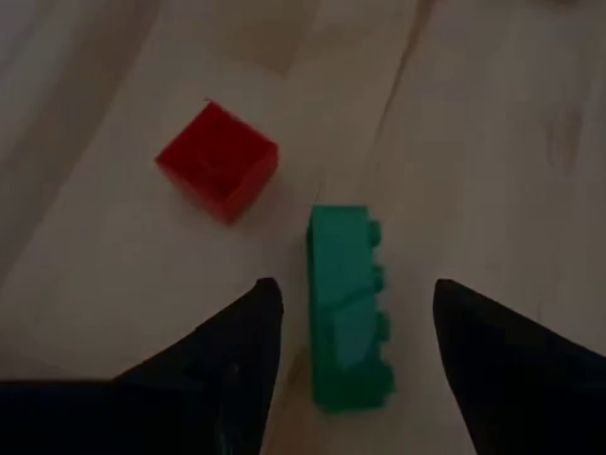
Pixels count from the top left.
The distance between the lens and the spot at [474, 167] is 18.2 cm.
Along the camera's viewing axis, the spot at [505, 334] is 7.1 cm out.
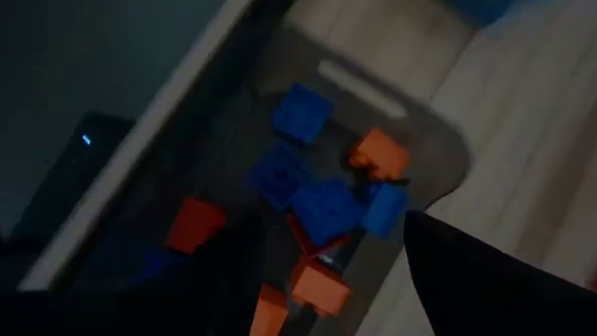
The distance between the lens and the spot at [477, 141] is 25.0 cm.
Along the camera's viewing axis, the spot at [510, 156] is 25.0 cm out.
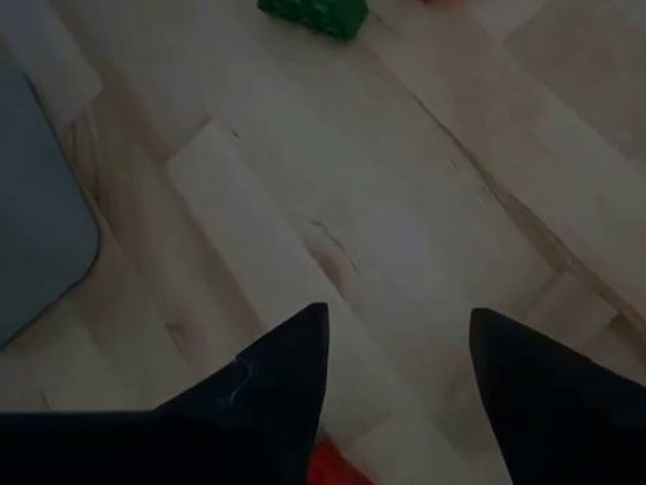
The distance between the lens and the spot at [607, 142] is 18.2 cm.
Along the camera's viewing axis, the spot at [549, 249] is 18.4 cm out.
